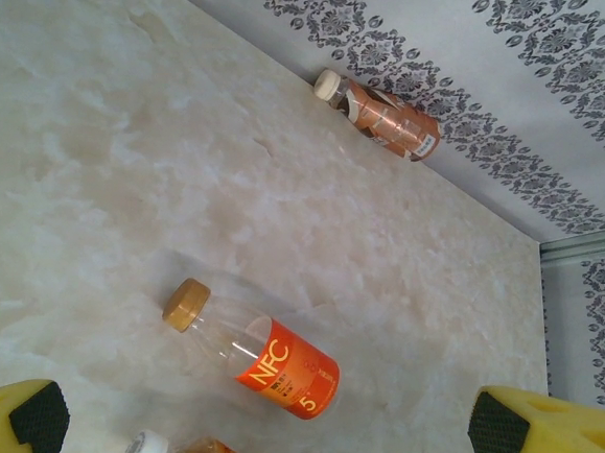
Query: If this photo were mirrored top-to-bottom, would the brown bottle seen at 406,130 appear on the left or right of the orange-labelled bottle seen at 248,343?
Result: right
Query: Suppose the brown bottle seen at 406,130 and the orange-label bottle seen at 293,373 swapped positions. From the camera's view, which side of the orange-label bottle seen at 293,373 would the brown bottle seen at 406,130 sit on, right or left?
Result: left
Query: Is it correct to say that the orange-label bottle seen at 293,373 sits nearer to the camera than the brown bottle seen at 406,130?
Result: yes
Query: In a y-up frame laid over the photo, is the y component of the offset vector from the brown bottle seen at 406,130 toward the orange-label bottle seen at 293,373 negative or positive?
Result: negative
Query: If this scene were split into depth-ordered layers for compositing, would the layer for the brown bottle seen at 406,130 sit below the layer for the orange-label bottle seen at 293,373?
Result: yes
